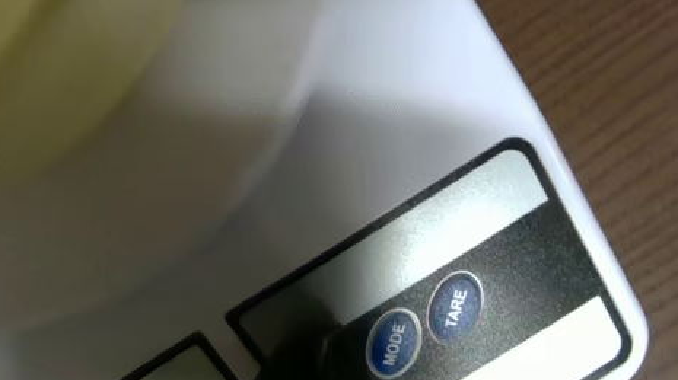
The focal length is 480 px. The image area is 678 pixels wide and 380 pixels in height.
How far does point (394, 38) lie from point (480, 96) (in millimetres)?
20

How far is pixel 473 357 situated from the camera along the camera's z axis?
3.84 inches

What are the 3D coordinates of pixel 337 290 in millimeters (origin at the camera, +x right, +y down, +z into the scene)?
(0, 20, 92)

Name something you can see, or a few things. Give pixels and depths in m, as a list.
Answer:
- scale (427, 114): 0.091 m

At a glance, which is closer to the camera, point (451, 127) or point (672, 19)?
point (451, 127)

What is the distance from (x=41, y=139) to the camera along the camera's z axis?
0.071m

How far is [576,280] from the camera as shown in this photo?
98 millimetres

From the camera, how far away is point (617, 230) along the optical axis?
117mm

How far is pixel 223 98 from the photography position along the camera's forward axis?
7.6 cm

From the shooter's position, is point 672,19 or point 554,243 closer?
point 554,243

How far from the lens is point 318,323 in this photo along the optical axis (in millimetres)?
92

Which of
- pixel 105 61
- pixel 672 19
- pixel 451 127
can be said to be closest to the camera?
pixel 105 61

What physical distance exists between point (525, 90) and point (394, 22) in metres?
0.028

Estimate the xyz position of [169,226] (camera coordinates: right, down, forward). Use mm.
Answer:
(-29, 6, 79)

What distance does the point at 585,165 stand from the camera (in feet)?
0.381

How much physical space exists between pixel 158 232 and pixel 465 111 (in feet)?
0.198

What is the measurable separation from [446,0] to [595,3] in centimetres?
4.8

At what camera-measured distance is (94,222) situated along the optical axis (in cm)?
7.6
